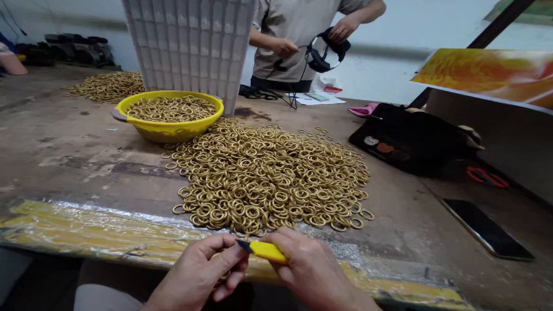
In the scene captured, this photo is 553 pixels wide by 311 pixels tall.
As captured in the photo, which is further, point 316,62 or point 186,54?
point 316,62

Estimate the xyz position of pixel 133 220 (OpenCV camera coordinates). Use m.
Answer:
(-0.281, 0.169, 0.340)

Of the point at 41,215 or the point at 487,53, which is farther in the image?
the point at 487,53

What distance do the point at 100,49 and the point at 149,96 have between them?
2028 millimetres

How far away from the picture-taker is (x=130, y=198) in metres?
0.374

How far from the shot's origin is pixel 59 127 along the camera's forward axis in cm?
50.6

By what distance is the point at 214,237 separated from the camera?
0.826 feet

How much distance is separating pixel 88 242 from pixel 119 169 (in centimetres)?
22.2

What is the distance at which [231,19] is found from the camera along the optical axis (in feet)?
1.639

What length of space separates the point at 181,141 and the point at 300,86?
38.95 inches

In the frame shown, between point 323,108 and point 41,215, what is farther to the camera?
point 323,108

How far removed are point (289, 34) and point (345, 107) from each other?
22.50 inches

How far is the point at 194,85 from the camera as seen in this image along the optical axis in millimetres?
662

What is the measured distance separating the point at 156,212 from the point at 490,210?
819 millimetres

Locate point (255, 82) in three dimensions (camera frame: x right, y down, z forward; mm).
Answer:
(-139, -602, 1155)

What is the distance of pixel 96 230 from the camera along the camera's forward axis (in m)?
0.306

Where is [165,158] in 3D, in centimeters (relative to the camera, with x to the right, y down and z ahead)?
(-31.6, 1.1, 49.8)

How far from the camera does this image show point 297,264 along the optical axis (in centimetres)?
24.2

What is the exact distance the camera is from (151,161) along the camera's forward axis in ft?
1.561

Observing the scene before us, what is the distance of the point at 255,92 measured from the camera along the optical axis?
3.326 ft

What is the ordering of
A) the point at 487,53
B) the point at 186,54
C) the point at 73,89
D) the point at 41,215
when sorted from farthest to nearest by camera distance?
the point at 73,89, the point at 487,53, the point at 186,54, the point at 41,215

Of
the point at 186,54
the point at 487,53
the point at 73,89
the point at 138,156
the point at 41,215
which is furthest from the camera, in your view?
the point at 73,89

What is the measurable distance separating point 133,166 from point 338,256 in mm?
527
